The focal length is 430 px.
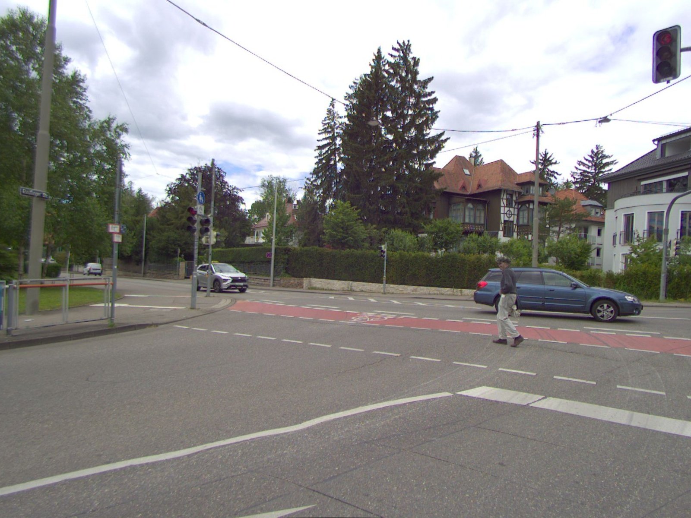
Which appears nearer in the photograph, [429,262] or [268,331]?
[268,331]

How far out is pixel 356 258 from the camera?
31.8 m

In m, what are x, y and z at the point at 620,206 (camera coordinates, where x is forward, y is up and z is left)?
(35.25, 4.14, -22.39)

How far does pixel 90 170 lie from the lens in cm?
2098

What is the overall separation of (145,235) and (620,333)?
60.4 m

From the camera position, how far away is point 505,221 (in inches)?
2080

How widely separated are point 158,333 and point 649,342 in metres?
9.55

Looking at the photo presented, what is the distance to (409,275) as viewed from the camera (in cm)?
2967

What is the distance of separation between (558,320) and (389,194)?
1269 inches

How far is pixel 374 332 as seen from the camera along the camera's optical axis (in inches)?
344

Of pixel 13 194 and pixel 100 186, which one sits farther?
pixel 100 186

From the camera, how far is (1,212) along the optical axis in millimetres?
15883

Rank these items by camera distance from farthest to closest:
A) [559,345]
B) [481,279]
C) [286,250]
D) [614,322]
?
[286,250]
[481,279]
[614,322]
[559,345]

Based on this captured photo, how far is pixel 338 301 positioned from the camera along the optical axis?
15.5m

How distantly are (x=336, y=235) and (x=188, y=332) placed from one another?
2598 cm

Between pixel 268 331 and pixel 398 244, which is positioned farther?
pixel 398 244

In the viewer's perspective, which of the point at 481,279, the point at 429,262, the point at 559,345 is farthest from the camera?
the point at 429,262

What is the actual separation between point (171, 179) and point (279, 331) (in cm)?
7708

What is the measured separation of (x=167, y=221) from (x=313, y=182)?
799 inches

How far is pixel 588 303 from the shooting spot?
12866mm

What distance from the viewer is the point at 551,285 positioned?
1306cm

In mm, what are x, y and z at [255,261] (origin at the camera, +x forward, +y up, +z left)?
(37336, -207, 7977)

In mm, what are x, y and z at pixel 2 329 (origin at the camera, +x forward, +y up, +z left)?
(7869, -1277, 6485)
